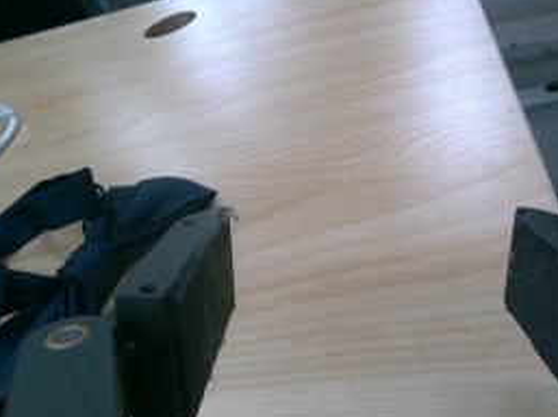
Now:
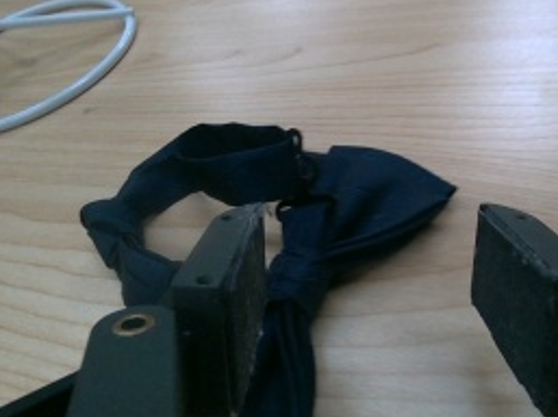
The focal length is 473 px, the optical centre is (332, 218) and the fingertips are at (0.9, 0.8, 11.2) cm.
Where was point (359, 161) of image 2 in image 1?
[149, 185]
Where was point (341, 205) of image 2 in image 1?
[122, 213]
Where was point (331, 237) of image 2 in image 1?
[114, 234]
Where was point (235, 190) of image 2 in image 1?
[54, 220]
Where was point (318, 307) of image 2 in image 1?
[111, 283]
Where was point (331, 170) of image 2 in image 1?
[126, 193]
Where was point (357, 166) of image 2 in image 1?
[146, 188]
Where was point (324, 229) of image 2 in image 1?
[106, 230]
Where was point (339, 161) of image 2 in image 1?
[137, 188]
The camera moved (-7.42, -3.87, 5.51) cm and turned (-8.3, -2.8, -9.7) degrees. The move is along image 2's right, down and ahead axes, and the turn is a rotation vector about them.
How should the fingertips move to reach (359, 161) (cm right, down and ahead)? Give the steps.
Same point in image 1: (149, 185)
Lens distortion: small
With the camera's turn undone = (149, 185) rotated by (8.3, 2.8, 9.7) degrees = (185, 87)
Shift in x = 185 - 359 = -174 px
Pixels from centre = 185 - 332 = -147 px
Depth = (focal length * move right - pixels from centre * move ahead) / shift = (473 * (-7.42) - (-147) * 5.51) / (-174) = (-3509.66 - (-809.97)) / (-174) = -2699.69 / (-174) = 15.5 cm
Right of the camera = (x - centre x) * depth / focal length = (359 - 332) * 15.5 / 473 = 0.9 cm
Down from the camera = (y - centre y) * depth / focal length = (161 - 218) * 15.5 / 473 = -1.9 cm
Offset = (right, down, depth) - fingertips = (0.9, -1.9, 15.5) - (0.9, 0.8, 11.2) = (0.0, -2.7, 4.3) cm
Between the fingers? no
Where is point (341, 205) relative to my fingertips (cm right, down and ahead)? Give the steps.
Same point in image 1: (122, 213)
Lens distortion: small
With the camera's turn undone = (122, 213) rotated by (8.3, 2.8, 9.7) degrees = (155, 111)
Shift in x = 155 - 341 = -186 px
Pixels from centre = 155 - 332 = -177 px
Depth = (focal length * move right - pixels from centre * move ahead) / shift = (473 * (-7.42) - (-177) * 5.51) / (-186) = (-3509.66 - (-975.27)) / (-186) = -2534.39 / (-186) = 13.6 cm
Right of the camera = (x - centre x) * depth / focal length = (341 - 332) * 13.6 / 473 = 0.3 cm
Down from the camera = (y - centre y) * depth / focal length = (205 - 218) * 13.6 / 473 = -0.4 cm
Offset = (right, down, depth) - fingertips = (0.3, -0.4, 13.6) - (0.9, 0.8, 11.2) = (-0.6, -1.2, 2.4) cm
Between the fingers? no
